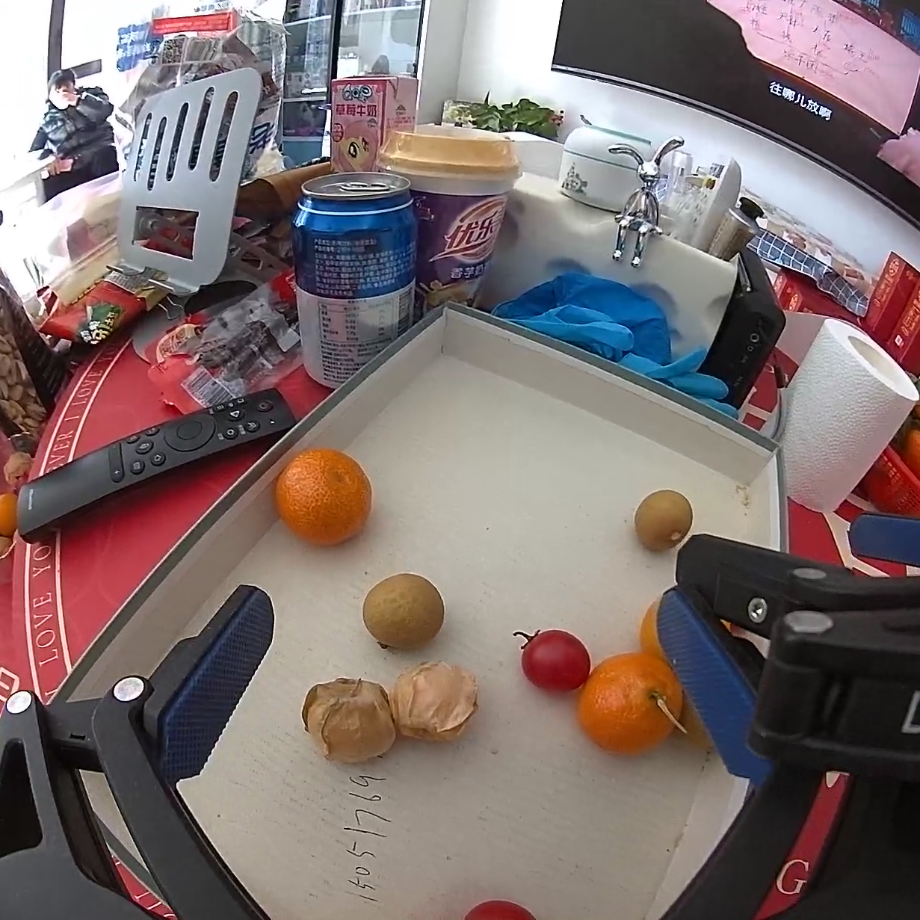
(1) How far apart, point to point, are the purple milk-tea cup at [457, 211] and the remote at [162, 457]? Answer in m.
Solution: around 0.190 m
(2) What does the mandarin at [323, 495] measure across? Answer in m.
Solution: around 0.038 m
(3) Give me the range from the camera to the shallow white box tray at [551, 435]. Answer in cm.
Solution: around 23.5 cm
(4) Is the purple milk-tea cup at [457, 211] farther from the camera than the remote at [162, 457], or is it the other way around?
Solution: the purple milk-tea cup
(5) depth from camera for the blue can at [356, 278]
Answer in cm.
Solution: around 19.6 cm
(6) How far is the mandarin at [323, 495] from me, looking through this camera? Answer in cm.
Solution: around 15.7 cm
